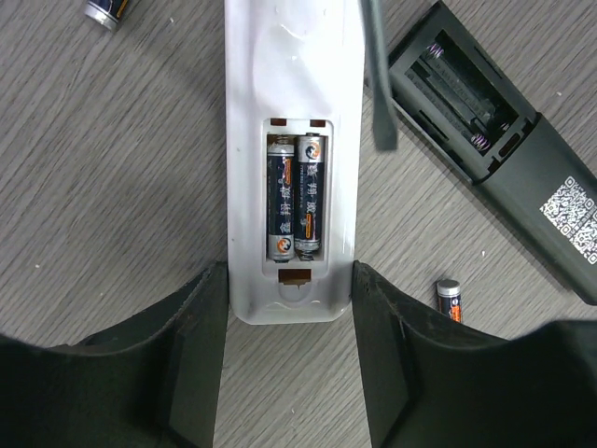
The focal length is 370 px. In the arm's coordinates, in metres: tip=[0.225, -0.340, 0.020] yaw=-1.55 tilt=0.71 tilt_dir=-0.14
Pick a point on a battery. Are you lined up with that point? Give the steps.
Battery: at (281, 151)
Spot straight below the gripper: (291, 270)
Offset right in the image ≈ -0.005 m
Offset up in the image ≈ 0.047 m
Image right, in the arm's axes = (cos(yaw), sin(yaw)) = (cos(-1.55), sin(-1.55)) = (0.021, -1.000)
Image up, in the arm's axes = (-sin(yaw), cos(yaw)) = (1.000, 0.021)
Move = offset right × image right + offset up × image up = -0.005 × (0.021, -1.000) + 0.047 × (1.000, 0.021) = (0.047, 0.006) m
New position = tip + move = (0.225, -0.340) + (0.047, 0.006) = (0.272, -0.334) m
Length of the move = √(0.047² + 0.006²) = 0.047 m
Lined up (within 0.02 m)? 0.047 ≥ 0.02, so no
